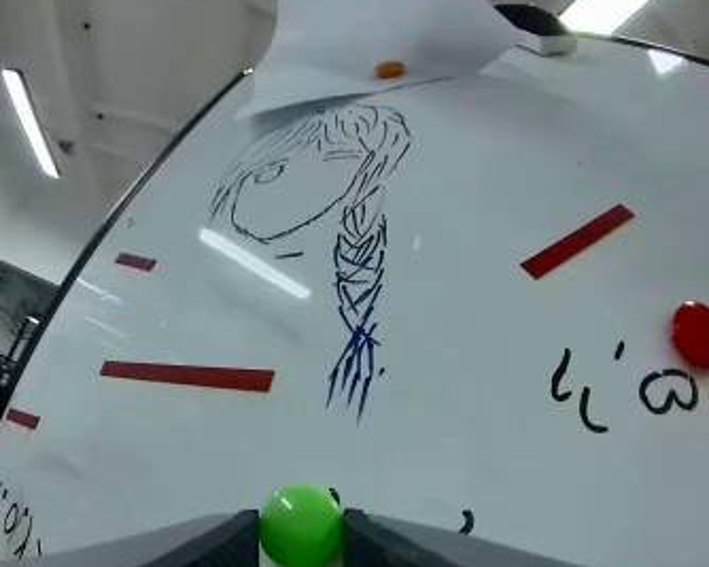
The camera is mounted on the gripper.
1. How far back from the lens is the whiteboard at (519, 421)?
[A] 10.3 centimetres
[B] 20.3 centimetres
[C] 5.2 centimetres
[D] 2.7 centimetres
A
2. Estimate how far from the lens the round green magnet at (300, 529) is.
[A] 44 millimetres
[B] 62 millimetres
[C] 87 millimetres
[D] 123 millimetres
C
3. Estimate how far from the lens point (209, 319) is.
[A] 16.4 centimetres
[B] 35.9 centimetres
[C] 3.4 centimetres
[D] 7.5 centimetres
A
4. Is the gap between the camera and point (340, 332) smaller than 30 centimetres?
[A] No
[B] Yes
B
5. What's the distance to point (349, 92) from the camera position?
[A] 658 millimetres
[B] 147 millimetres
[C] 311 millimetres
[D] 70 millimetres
C
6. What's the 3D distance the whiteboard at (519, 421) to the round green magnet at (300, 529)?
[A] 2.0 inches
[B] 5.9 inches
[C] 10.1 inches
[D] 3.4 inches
D
